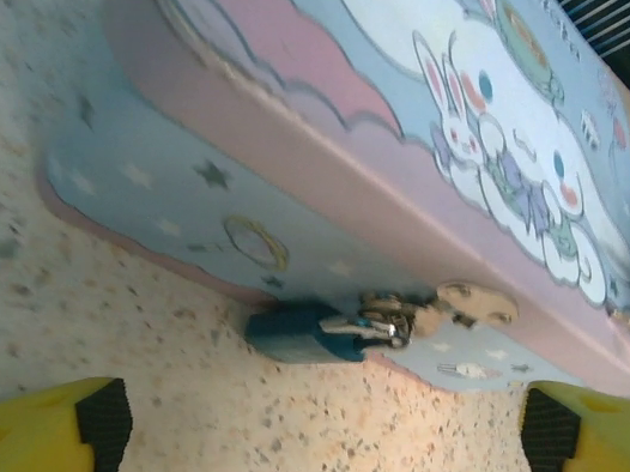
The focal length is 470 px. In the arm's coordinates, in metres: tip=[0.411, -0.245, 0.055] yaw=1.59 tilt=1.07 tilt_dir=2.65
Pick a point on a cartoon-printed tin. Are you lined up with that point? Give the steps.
Cartoon-printed tin: at (327, 125)
Spot straight below the gripper: (215, 410)
Offset right in the picture: about -0.028 m (measured parallel to the ground, though from here the point appears right of the landing spot)
Offset up in the picture: about 0.036 m
Picture right, in the arm's axes = (cos(yaw), sin(yaw)) = (cos(1.59), sin(1.59)) = (-0.019, 1.000)
Picture up, in the arm's axes = (-sin(yaw), cos(yaw)) = (-1.000, -0.019)
Move = offset right * picture right + offset up * picture up = -0.028 * (-0.019, 1.000) + 0.036 * (-1.000, -0.019) = (-0.035, -0.029) m
Target = tip + move = (0.411, -0.245) + (-0.035, -0.029) = (0.376, -0.274) m
Distance to move = sqrt((-0.035)^2 + (-0.029)^2) = 0.045 m
Lined up (within 0.02 m)? 0.045 >= 0.02, so no
